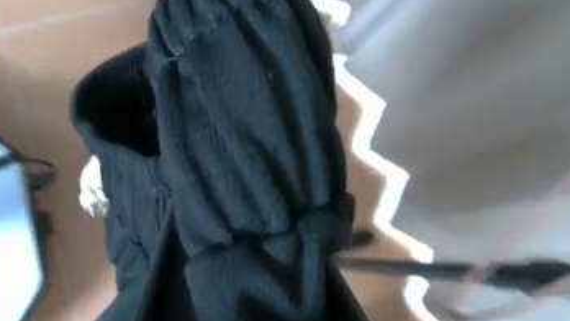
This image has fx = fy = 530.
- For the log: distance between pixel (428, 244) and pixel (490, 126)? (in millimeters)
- approx 388 mm
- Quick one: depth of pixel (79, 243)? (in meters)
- Maybe 1.169 m.
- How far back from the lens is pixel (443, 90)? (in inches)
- Its depth is about 43.4 in.
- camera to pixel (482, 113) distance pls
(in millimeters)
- Depth: 1037 mm.
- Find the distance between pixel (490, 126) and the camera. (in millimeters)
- About 1056 mm.
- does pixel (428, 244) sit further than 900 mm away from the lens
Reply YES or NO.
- YES
